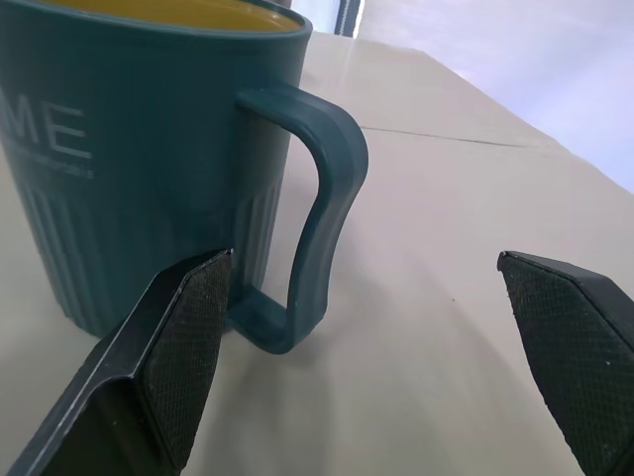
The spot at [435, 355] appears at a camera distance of 14.4 cm.
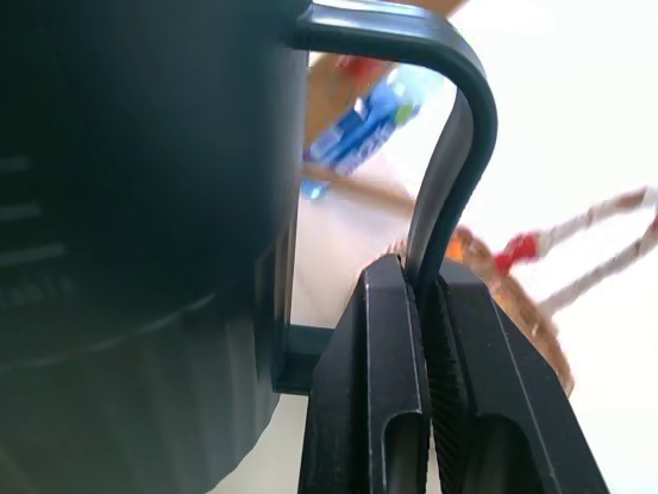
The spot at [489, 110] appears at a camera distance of 6.2 cm.
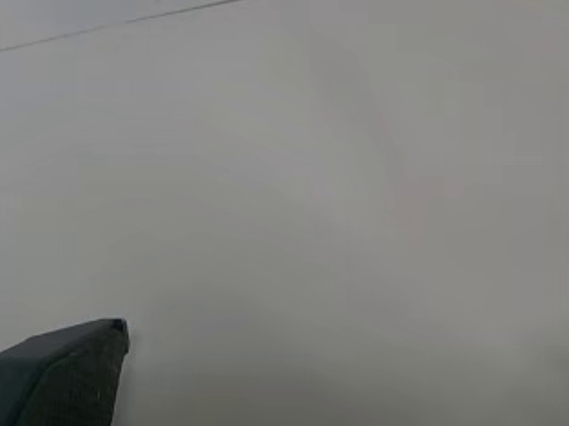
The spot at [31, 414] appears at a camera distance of 6.8 cm.
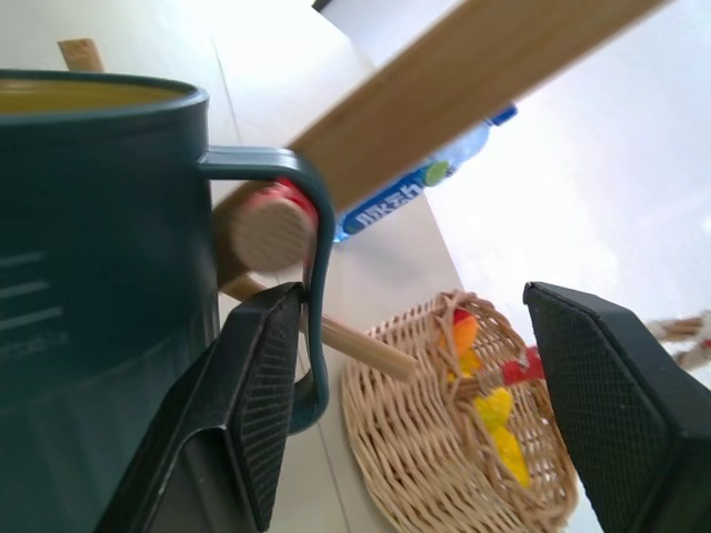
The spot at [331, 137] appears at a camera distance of 10.4 cm.
